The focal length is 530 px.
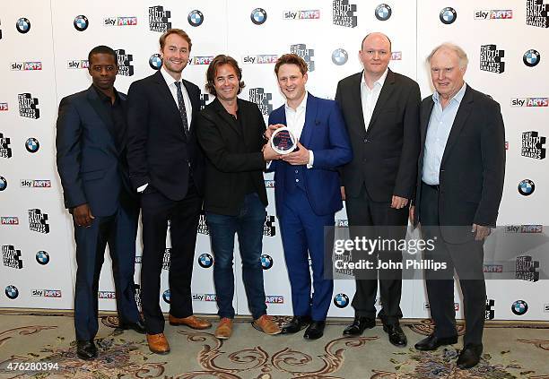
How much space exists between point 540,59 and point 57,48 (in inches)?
130

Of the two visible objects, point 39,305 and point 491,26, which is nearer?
point 491,26

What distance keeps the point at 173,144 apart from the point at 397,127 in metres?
1.28

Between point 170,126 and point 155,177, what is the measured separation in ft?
1.00

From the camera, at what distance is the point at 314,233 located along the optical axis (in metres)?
3.15

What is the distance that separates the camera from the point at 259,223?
3.27m

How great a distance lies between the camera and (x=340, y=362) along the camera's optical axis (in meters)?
2.98

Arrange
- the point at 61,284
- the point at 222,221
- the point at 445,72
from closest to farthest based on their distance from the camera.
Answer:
the point at 445,72, the point at 222,221, the point at 61,284

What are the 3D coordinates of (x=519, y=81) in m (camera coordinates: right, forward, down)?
(1.61, 3.45, -0.70)

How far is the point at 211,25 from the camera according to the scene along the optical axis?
3629 mm

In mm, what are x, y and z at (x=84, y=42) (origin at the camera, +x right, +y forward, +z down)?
(-1342, 3732, -1041)

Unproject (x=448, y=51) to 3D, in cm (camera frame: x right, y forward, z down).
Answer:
(89, 270, -71)

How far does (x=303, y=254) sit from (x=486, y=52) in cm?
179

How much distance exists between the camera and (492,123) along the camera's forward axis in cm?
266

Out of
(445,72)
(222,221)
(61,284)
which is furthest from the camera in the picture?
(61,284)

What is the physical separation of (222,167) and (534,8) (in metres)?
2.26

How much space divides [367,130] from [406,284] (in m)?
1.30

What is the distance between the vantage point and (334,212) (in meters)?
3.16

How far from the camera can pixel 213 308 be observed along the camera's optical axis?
3.88 meters

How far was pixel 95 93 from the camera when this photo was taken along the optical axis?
302 cm

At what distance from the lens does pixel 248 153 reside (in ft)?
10.2

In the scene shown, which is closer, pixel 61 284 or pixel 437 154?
pixel 437 154
